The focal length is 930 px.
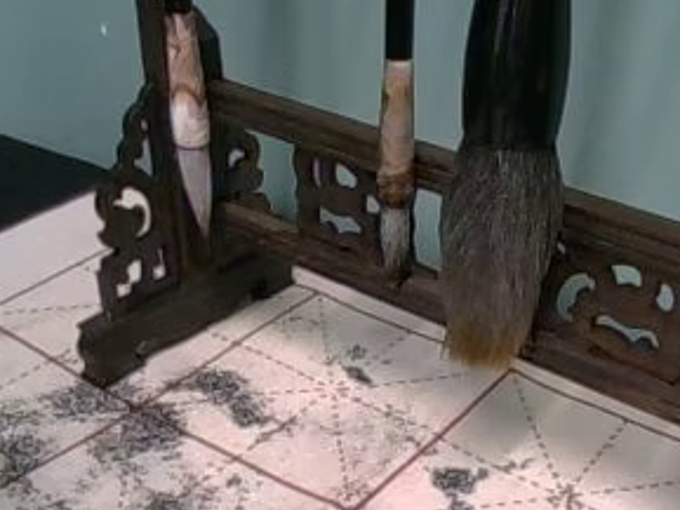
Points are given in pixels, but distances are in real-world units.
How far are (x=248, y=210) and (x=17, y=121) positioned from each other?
0.909 feet

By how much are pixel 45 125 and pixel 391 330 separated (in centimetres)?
27.5

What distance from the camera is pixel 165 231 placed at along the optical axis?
0.354m

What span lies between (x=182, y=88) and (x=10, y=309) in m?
0.146

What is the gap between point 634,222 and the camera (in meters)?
0.236

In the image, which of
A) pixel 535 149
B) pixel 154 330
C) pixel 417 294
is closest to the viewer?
pixel 535 149

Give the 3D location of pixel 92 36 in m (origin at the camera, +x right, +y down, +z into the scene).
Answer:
(-0.126, -0.112, 0.504)

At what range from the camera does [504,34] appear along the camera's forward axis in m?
0.215

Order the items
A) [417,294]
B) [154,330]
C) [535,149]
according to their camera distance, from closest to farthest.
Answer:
1. [535,149]
2. [417,294]
3. [154,330]

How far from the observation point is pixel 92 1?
1.618ft

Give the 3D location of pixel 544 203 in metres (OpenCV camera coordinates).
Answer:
(0.051, -0.013, 0.229)

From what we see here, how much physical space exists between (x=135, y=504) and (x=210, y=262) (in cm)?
10.7

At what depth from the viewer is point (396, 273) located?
0.961 ft

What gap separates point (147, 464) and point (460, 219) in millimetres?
145

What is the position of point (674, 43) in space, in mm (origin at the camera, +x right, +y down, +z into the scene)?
(119, -76, 324)

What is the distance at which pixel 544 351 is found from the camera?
264 millimetres

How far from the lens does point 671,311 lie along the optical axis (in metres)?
0.239

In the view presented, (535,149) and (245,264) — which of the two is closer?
(535,149)

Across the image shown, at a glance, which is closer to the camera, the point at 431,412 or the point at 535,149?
the point at 535,149

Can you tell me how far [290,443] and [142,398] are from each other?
6.2 centimetres

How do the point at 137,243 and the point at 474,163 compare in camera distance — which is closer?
the point at 474,163

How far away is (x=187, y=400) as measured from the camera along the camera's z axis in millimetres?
342

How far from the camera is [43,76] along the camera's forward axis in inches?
21.22
